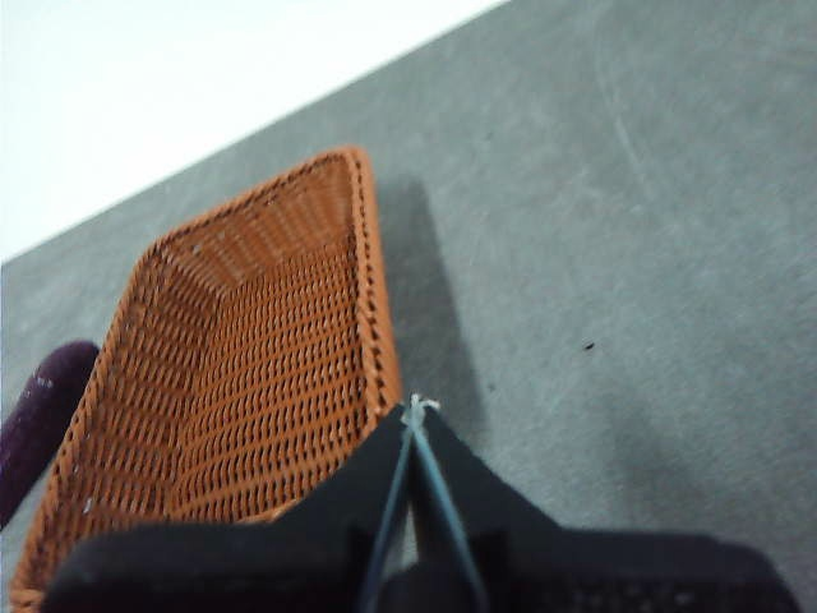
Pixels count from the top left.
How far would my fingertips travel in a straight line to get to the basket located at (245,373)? Approximately 10.7 inches.
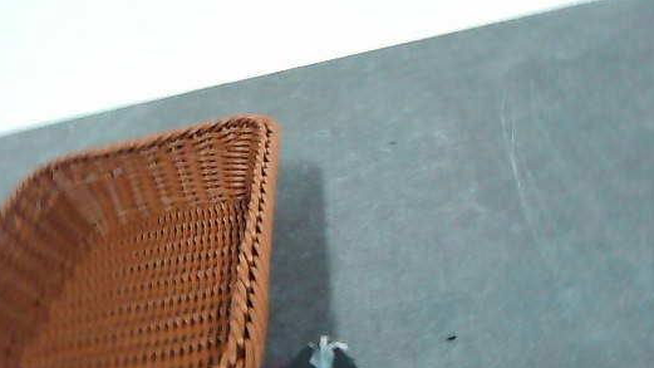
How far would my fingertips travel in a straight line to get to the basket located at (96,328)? Approximately 10.3 inches.
